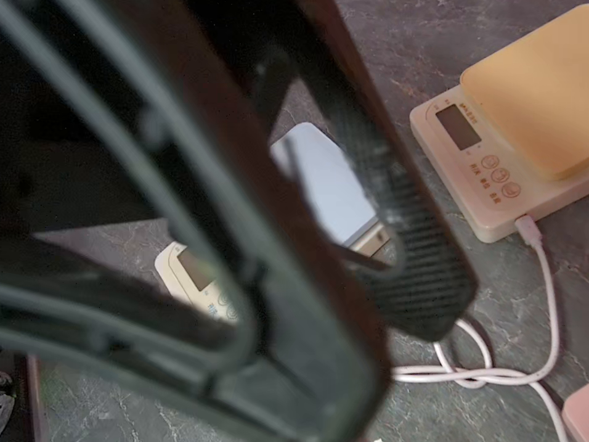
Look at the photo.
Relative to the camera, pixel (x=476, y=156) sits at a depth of 300 mm.
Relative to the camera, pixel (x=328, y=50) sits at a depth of 81 mm.
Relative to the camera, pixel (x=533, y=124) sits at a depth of 276 mm.
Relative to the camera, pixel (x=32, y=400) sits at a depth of 374 mm.
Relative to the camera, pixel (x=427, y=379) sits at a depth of 231 mm.
